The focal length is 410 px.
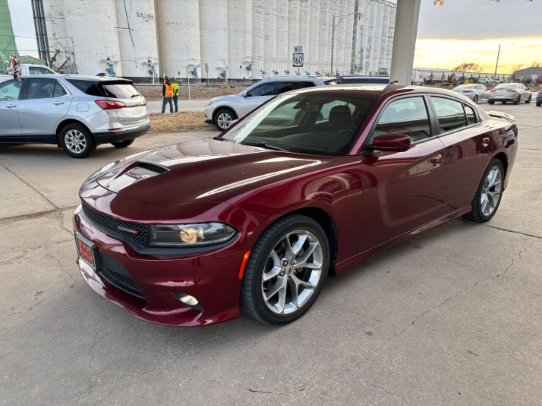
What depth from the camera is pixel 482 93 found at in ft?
96.8

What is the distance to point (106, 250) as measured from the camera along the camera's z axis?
2.52m

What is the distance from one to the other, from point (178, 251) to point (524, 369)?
84.4 inches

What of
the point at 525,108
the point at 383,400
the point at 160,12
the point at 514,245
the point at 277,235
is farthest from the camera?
the point at 160,12

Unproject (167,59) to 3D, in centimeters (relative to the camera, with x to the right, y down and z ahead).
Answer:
(-1169, -1612, 4597)

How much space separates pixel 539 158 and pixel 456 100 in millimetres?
6402

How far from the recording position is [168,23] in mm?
44312

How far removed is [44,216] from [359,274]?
12.7ft

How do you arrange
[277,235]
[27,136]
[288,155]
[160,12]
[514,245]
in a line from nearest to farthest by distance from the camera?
[277,235]
[288,155]
[514,245]
[27,136]
[160,12]

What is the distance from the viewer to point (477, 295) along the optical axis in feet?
10.7

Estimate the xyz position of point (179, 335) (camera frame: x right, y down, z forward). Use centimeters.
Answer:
(-61, 89, 274)

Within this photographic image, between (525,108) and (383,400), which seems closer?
(383,400)

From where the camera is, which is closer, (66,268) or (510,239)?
(66,268)

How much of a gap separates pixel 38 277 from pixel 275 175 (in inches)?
91.9

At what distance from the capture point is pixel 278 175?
2717mm

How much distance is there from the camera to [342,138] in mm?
3303

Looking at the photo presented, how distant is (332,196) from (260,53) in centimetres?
5562

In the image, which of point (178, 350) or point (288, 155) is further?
point (288, 155)

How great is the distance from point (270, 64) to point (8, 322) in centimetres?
5768

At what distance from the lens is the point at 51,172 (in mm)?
7371

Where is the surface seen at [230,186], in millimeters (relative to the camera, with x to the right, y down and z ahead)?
(-250, -102, 2555)

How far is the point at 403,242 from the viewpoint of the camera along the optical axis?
14.2 feet

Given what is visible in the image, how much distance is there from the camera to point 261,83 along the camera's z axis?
13.0m
